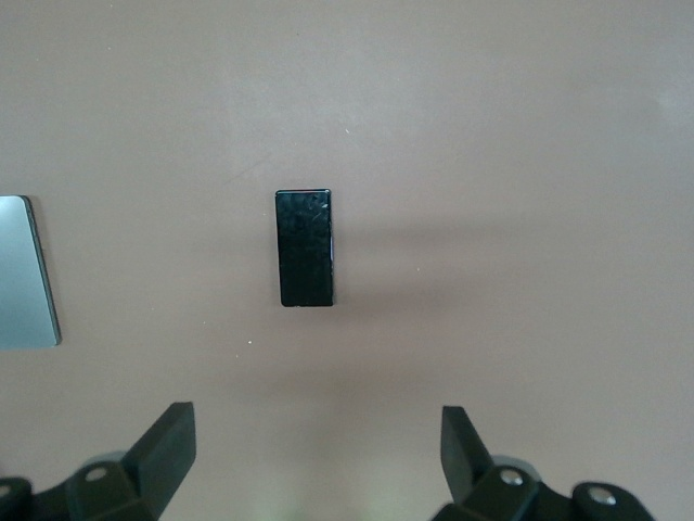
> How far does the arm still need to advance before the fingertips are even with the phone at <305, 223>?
0.395 meters
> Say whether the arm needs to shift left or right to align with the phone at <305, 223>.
Left
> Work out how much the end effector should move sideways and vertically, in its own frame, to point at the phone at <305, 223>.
0.043 meters to the left and 0.066 meters up
